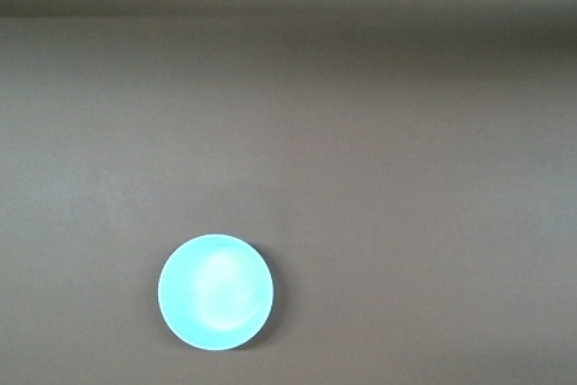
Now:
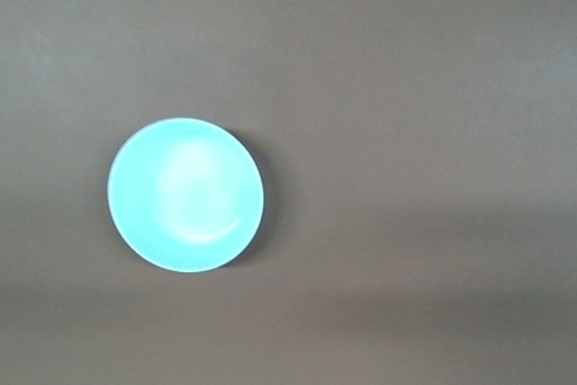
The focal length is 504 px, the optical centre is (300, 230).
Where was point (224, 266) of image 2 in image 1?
[241, 346]
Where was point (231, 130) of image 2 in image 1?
[250, 243]
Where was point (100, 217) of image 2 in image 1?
[150, 307]
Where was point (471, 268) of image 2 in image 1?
[437, 350]
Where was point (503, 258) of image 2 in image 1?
[462, 341]
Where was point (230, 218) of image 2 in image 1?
[247, 309]
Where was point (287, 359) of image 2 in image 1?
out of view
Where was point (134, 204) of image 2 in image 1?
[175, 298]
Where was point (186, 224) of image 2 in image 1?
[213, 315]
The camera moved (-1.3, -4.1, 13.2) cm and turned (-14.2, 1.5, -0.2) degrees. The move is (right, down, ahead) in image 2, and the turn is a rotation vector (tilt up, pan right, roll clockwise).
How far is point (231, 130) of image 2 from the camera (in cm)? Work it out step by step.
Match in image 1: (250, 243)
Lens distortion: small
With the camera's turn undone = (250, 243) rotated by (14.2, -1.5, 0.2) degrees = (235, 116)
Shift in y = 116 - 130 = -14 px
Pixels from centre = 116 - 230 = -114 px
Depth = (focal length × move down - pixels from centre × move ahead) / shift = (504 × (-4.1) - (-114) × 13.2) / (-14) = (-2066.4 - (-1504.8)) / (-14) = -561.6 / (-14) = 40.1 cm
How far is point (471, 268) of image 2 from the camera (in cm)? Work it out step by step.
Match in image 1: (437, 350)
Lens distortion: small
With the camera's turn undone = (437, 350) rotated by (14.2, -1.5, 0.2) degrees = (419, 223)
Shift in x = 419 - 471 = -52 px
Pixels from centre = 419 - 300 = 119 px
Depth = (focal length × move right - pixels from centre × move ahead) / shift = (504 × (-1.3) - 119 × 13.2) / (-52) = (-655.2 - 1570.8) / (-52) = -2226 / (-52) = 42.8 cm
